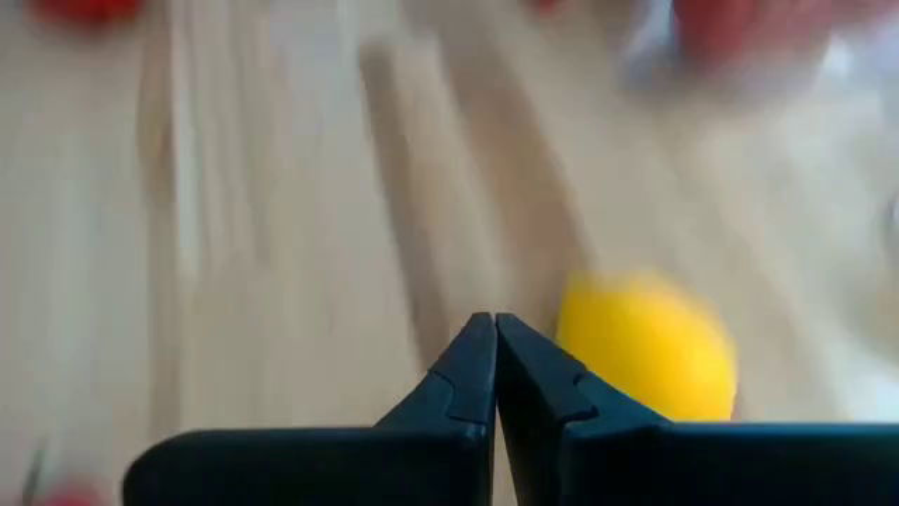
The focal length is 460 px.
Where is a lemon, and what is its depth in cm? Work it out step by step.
Position in the image: (649, 346)
Edge pixels: (563, 290), (737, 389)
Size in the image = √((737 - 563)² + (389 - 290)²) = 200 px
Actual size ≈ 7.1 cm
Distance = focal length · actual size / size in the image = 460 · 7.1 / 200 = 16.3 cm
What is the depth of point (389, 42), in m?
0.242
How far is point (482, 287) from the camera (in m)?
0.198
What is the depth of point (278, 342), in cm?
17.9
